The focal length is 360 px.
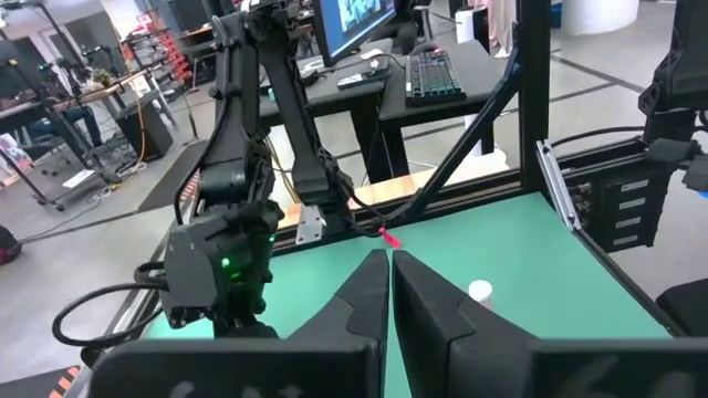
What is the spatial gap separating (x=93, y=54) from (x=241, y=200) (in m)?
4.93

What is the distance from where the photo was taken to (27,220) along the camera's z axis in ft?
11.45

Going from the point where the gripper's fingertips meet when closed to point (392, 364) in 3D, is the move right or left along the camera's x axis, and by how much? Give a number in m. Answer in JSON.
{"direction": "right", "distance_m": 0.034}

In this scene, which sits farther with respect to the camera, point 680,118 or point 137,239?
point 137,239

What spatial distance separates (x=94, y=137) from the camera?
409.6 centimetres

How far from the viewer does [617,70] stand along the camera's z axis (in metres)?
2.85

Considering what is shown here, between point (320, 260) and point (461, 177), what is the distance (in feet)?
1.09

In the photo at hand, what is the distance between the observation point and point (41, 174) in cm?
402.6

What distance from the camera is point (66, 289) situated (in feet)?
7.79

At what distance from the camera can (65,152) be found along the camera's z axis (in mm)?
4064

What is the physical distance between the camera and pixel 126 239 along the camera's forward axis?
8.924 ft

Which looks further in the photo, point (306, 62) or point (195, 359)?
point (306, 62)

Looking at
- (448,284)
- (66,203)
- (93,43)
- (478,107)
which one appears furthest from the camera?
(93,43)

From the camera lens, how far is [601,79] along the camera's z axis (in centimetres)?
280.8

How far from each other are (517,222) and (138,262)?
8.398ft

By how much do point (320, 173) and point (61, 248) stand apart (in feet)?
10.81

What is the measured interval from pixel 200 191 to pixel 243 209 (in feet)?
0.20

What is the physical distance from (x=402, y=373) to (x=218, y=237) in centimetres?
27.6

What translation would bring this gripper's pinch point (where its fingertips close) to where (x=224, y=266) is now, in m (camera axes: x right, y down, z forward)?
(-0.136, 0.042, 0.228)

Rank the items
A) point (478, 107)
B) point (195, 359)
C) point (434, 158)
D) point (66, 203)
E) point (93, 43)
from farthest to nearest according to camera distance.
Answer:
point (93, 43)
point (66, 203)
point (434, 158)
point (478, 107)
point (195, 359)

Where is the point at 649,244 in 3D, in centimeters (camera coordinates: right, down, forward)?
(58.9, 8.6, 71.3)

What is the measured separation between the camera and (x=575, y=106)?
8.384 ft

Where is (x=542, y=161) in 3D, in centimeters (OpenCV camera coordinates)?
(30.7, -6.6, 58.9)

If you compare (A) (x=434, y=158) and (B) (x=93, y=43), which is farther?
(B) (x=93, y=43)

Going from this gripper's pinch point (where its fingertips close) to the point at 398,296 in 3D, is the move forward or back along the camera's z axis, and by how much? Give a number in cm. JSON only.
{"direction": "back", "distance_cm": 2.0}

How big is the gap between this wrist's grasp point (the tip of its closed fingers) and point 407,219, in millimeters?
561

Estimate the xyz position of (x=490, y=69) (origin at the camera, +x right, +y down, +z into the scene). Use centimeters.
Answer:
(38.9, -38.8, 103.8)
